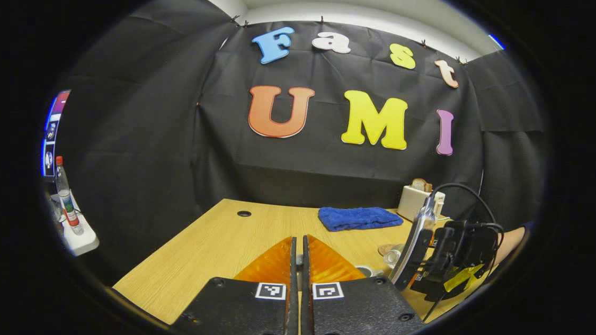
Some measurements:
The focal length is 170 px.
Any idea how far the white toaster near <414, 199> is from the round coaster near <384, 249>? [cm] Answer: 34.5 cm
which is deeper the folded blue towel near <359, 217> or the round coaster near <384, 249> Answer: the folded blue towel
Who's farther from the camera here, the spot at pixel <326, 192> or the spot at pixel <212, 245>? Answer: the spot at pixel <326, 192>
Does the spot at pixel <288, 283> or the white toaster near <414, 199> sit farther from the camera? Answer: the white toaster near <414, 199>
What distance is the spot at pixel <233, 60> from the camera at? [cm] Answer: 72.7 cm
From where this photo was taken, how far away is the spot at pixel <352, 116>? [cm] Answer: 73.2 cm
